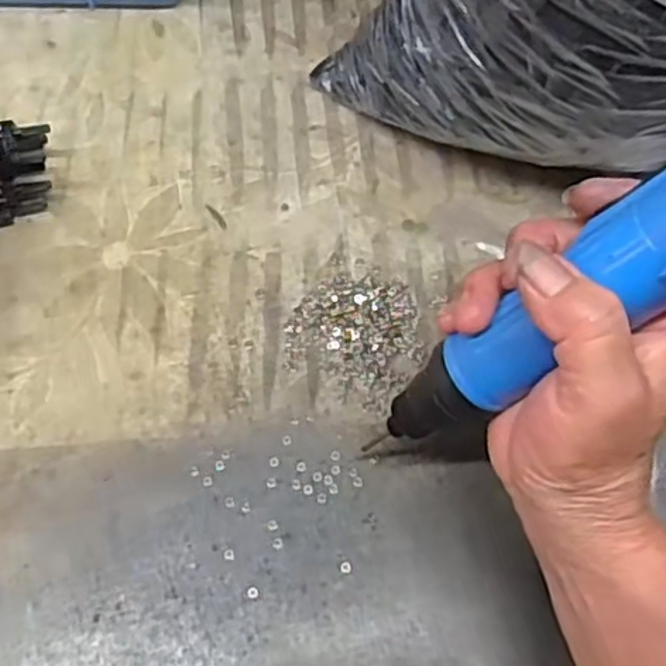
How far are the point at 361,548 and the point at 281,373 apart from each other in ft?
0.292

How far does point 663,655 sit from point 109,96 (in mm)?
384

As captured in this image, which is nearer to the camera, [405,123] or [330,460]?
[330,460]

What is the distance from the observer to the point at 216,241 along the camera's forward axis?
0.425 meters

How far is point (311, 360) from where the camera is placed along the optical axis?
0.399 m

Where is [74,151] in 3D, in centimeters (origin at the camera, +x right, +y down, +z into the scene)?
(-14.6, -10.2, 43.9)

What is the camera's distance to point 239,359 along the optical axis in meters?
0.398

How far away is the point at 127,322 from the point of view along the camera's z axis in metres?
0.398

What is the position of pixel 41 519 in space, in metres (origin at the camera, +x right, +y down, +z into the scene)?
(-0.127, 0.080, 0.354)

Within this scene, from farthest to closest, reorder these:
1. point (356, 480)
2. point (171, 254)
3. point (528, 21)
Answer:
point (171, 254), point (356, 480), point (528, 21)

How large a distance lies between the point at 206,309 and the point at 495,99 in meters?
0.175

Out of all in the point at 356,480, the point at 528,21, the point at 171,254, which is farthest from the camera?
the point at 171,254

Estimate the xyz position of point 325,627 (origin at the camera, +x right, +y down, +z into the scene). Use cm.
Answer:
(-0.4, 12.0, 34.6)

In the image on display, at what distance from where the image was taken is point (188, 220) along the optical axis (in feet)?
1.407

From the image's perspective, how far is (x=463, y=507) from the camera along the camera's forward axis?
0.373 meters

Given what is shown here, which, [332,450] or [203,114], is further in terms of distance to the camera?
[203,114]

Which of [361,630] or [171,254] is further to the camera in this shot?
[171,254]

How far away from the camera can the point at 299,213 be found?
0.438 meters

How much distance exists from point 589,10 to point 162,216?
23.5 centimetres

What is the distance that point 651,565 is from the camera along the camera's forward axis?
273 mm

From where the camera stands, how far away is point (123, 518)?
0.357m

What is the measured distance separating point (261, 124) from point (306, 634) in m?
0.271

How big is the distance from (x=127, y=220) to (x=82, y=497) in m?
0.148
